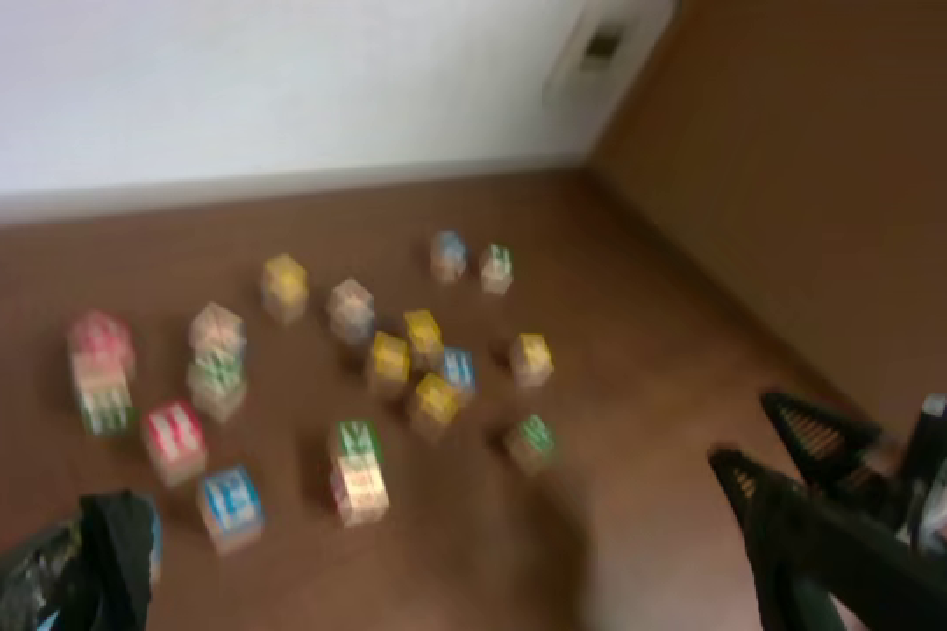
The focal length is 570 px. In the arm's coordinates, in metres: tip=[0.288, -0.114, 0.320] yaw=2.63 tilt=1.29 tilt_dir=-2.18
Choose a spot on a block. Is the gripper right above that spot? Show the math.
Block: pixel (232, 517)
Going straight down, the gripper lands: below the picture
Gap right in the picture: about -0.032 m
Gap up in the picture: about 0.135 m
Picture right, in the arm's axes = (cos(yaw), sin(yaw)) = (cos(2.63), sin(2.63)) = (-0.872, 0.490)
Picture up, in the arm's axes = (-sin(yaw), cos(yaw)) = (-0.490, -0.872)
Move = gap right * picture right + gap up * picture up = -0.032 * (-0.872, 0.490) + 0.135 * (-0.490, -0.872) = (-0.038, -0.133) m
Target = tip + move = (0.288, -0.114) + (-0.038, -0.133) = (0.250, -0.247) m
Distance to move = sqrt((-0.038)^2 + (-0.133)^2) = 0.138 m
Lined up (within 0.02 m)? 0.138 >= 0.02, so no
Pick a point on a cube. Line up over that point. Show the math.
Cube: pixel (170, 432)
Going straight down, the gripper lands: below the picture
Gap right in the picture: about -0.088 m
Gap up in the picture: about 0.185 m
Picture right, in the arm's axes = (cos(yaw), sin(yaw)) = (cos(2.63), sin(2.63)) = (-0.872, 0.490)
Picture up, in the arm's axes = (-sin(yaw), cos(yaw)) = (-0.490, -0.872)
Move = gap right * picture right + gap up * picture up = -0.088 * (-0.872, 0.490) + 0.185 * (-0.490, -0.872) = (-0.014, -0.204) m
Target = tip + move = (0.288, -0.114) + (-0.014, -0.204) = (0.274, -0.318) m
Distance to move = sqrt((-0.014)^2 + (-0.204)^2) = 0.204 m
Already lined up (within 0.02 m)? 0.204 >= 0.02, so no
